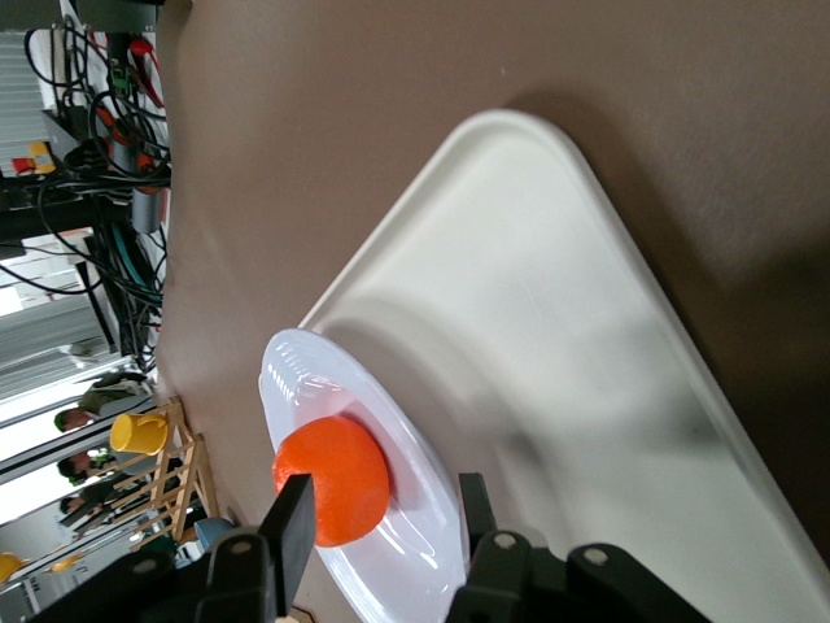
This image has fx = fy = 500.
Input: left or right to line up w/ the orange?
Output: Left for the orange.
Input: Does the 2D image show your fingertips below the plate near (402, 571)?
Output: No.
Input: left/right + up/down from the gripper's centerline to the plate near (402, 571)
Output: Go 2 millimetres right and 137 millimetres down.
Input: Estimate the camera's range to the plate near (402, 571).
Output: The depth is 342 millimetres.
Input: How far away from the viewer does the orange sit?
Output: I'd say 283 millimetres.
